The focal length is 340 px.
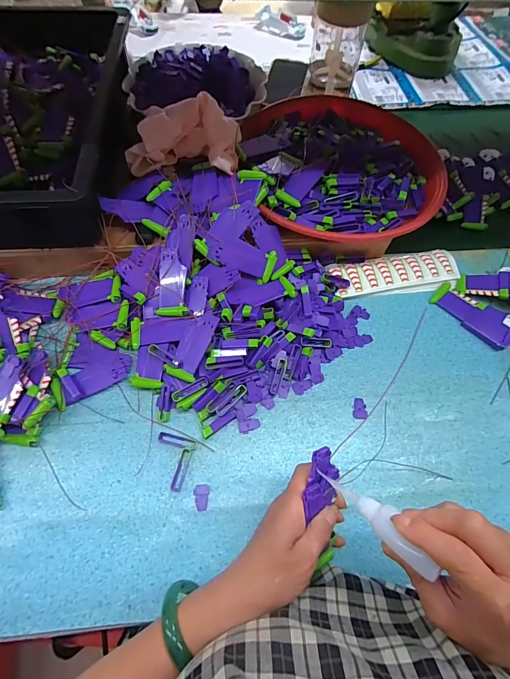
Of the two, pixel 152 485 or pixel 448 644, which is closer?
pixel 448 644

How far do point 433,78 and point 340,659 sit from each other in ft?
3.505

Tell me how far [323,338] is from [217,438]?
0.189 metres

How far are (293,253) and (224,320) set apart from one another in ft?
0.482

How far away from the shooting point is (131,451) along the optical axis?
40.1 cm

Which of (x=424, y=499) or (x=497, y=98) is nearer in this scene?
(x=424, y=499)

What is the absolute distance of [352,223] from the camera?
44.7 centimetres

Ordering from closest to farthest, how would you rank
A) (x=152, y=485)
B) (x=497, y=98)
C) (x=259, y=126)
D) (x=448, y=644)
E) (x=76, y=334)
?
1. (x=448, y=644)
2. (x=152, y=485)
3. (x=76, y=334)
4. (x=259, y=126)
5. (x=497, y=98)

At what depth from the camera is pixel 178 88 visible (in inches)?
20.38

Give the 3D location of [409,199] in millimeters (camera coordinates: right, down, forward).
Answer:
(232, -211, 507)

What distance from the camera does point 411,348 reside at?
47.3 cm

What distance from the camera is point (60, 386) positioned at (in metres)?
0.419

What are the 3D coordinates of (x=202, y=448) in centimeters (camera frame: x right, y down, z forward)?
(-6.2, 13.1, 40.4)

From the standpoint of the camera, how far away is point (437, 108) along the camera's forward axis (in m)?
0.759

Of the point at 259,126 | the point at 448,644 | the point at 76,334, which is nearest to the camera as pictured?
the point at 448,644

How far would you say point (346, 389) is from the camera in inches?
17.50

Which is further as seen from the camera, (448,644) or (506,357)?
(506,357)

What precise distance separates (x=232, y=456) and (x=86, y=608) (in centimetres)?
20.2

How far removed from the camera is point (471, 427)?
1.399 feet

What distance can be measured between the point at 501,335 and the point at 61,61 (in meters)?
0.788

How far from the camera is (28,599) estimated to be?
0.337 m

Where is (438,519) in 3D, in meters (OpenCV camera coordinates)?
(0.123, 0.120, 0.226)

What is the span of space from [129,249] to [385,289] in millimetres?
368
